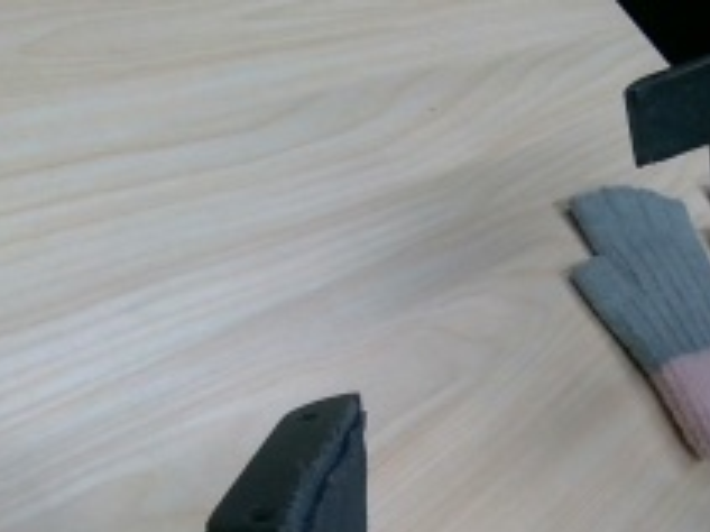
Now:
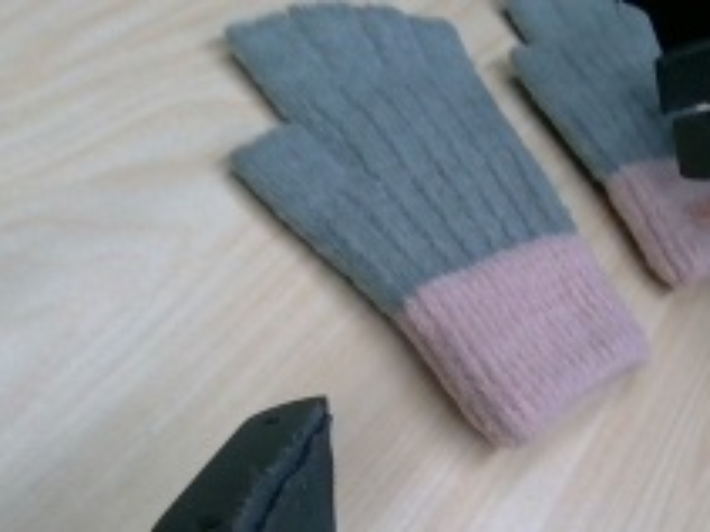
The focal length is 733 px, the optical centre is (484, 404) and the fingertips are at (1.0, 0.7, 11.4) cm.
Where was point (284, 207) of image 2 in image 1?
[598, 302]
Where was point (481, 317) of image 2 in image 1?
[703, 382]
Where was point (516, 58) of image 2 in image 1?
out of view
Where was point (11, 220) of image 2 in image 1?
[476, 290]
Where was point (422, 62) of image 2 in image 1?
[668, 226]
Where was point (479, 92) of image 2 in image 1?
[698, 247]
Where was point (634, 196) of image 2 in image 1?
out of view
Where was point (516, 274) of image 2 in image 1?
out of view
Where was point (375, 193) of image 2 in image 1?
[645, 302]
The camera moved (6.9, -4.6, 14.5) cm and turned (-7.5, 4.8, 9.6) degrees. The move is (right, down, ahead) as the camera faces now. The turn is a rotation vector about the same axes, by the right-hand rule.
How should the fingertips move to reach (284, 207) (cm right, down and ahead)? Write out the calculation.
Match in image 1: (598, 302)
Lens distortion: small
Corrected for the turn = (598, 302) rotated by (7.5, -4.8, -9.6) degrees = (511, 191)
Parallax in x = 511 − 284 = 227 px
Pixels from centre = 511 − 484 = 27 px
Depth = (focal length × move right − pixels from centre × move ahead) ÷ parallax = (733 × 6.9 − 27 × 14.5) ÷ 227 = (5057.7 − 391.5) ÷ 227 = 4666.2 ÷ 227 = 20.6 cm
Right of the camera = (x − centre x) × depth ÷ focal length = (284 − 484) × 20.6 ÷ 733 = -5.6 cm
Down from the camera = (y − centre y) × depth ÷ focal length = (207 − 404) × 20.6 ÷ 733 = -5.5 cm
Offset = (right, down, depth) − fingertips = (-5.6, -5.5, 20.6) − (1.0, 0.7, 11.4) = (-6.6, -6.2, 9.2) cm
Between the fingers? no
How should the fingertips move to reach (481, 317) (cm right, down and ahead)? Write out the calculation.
Match in image 1: (703, 382)
Lens distortion: small
Corrected for the turn = (703, 382) rotated by (7.5, -4.8, -9.6) degrees = (626, 256)
Parallax in x = 626 − 481 = 145 px
Pixels from centre = 626 − 484 = 142 px
Depth = (focal length × move right − pixels from centre × move ahead) ÷ parallax = (733 × 6.9 − 142 × 14.5) ÷ 145 = (5057.7 − 2059) ÷ 145 = 2998.7 ÷ 145 = 20.7 cm
Right of the camera = (x − centre x) × depth ÷ focal length = (481 − 484) × 20.7 ÷ 733 = -0.1 cm
Down from the camera = (y − centre y) × depth ÷ focal length = (317 − 404) × 20.7 ÷ 733 = -2.5 cm
Offset = (right, down, depth) − fingertips = (-0.1, -2.5, 20.7) − (1.0, 0.7, 11.4) = (-1.1, -3.2, 9.3) cm
Between the fingers? no
